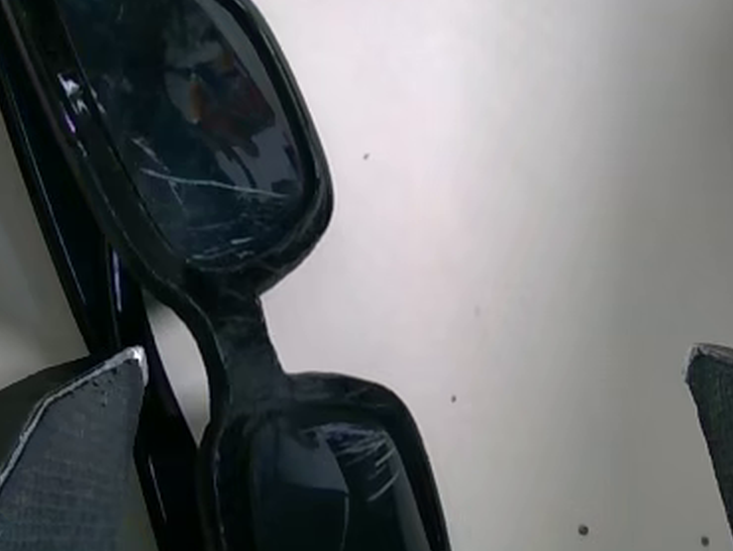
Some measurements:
The distance from the camera to the surface at (611, 108) exceeds that to the surface at (529, 468) by 1.4 in.
The surface at (104, 427) appears at a camera distance of 3.5 in.
The surface at (220, 12) sits 4.6 in from the camera.
